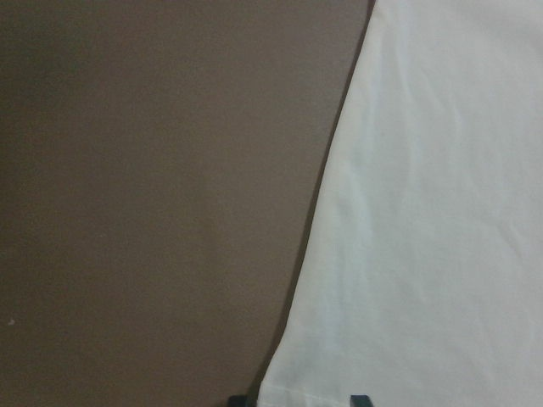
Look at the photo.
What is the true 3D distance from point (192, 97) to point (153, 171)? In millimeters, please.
37

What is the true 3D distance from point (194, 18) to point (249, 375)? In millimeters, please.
154

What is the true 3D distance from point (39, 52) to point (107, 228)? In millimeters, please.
75

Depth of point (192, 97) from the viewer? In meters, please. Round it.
0.17

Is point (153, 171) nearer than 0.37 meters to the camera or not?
yep

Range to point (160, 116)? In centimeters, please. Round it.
16

